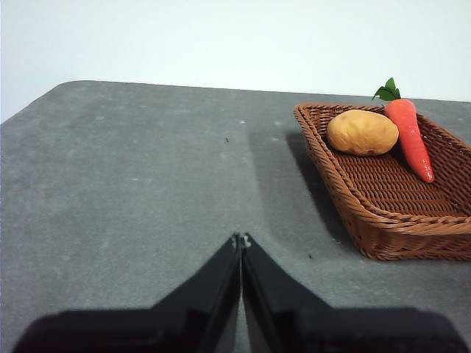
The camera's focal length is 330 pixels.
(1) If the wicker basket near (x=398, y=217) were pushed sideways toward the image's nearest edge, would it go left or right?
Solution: right
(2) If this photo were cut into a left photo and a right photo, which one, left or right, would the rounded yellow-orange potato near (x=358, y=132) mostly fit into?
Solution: right
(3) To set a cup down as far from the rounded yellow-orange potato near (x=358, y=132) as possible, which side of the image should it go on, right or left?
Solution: left
